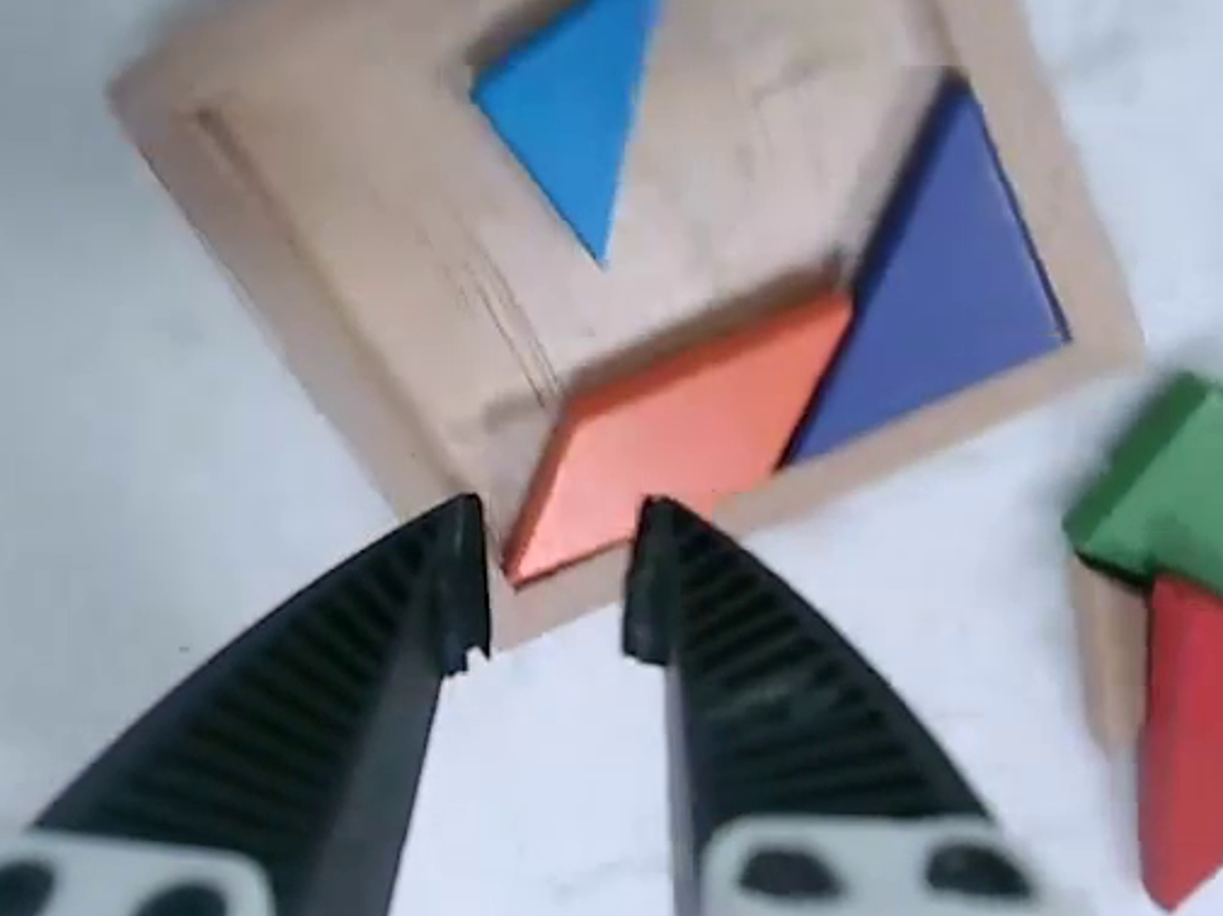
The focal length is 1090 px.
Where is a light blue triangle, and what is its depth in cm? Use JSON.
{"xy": [580, 98], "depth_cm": 15.8}
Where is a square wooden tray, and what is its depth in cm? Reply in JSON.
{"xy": [204, 158], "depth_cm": 16.8}
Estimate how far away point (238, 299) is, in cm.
17.9
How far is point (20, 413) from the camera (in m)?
0.189
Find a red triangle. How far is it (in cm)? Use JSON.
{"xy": [1207, 730], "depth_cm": 19.8}
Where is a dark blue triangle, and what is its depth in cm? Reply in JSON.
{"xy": [943, 282], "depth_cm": 17.2}
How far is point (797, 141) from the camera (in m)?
0.169
